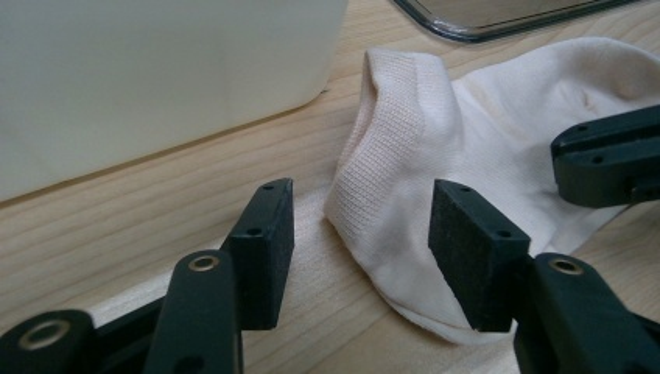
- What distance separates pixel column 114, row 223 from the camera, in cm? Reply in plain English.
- From the viewpoint of this photo, pixel column 114, row 223 is 10.9 cm away.
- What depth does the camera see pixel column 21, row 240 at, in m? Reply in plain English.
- Seen from the camera, pixel column 21, row 240 lies at a depth of 0.102 m.
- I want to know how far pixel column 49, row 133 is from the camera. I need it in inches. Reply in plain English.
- Measured from the camera, pixel column 49, row 133 is 3.6 in away.
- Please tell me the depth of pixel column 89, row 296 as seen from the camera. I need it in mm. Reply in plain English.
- Relative to the camera, pixel column 89, row 296 sits at a depth of 97 mm.
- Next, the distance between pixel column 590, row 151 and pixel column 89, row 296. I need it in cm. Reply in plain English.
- distance from pixel column 590, row 151 to pixel column 89, row 296 is roughly 16.6 cm
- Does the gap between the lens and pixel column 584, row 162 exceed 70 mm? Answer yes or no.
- Yes.
